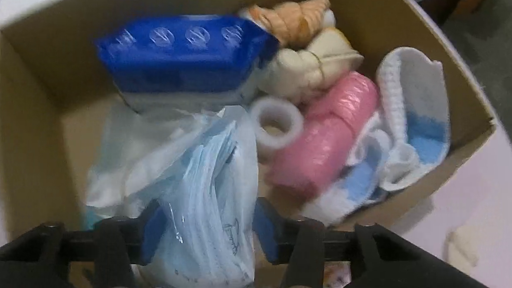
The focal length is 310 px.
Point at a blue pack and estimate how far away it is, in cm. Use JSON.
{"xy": [210, 54], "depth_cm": 20.3}
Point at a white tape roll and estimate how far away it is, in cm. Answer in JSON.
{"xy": [282, 114], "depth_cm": 24.7}
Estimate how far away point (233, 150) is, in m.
0.137
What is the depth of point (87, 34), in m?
0.221
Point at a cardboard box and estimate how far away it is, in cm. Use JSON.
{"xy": [54, 90], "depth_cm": 24.8}
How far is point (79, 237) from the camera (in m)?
0.083
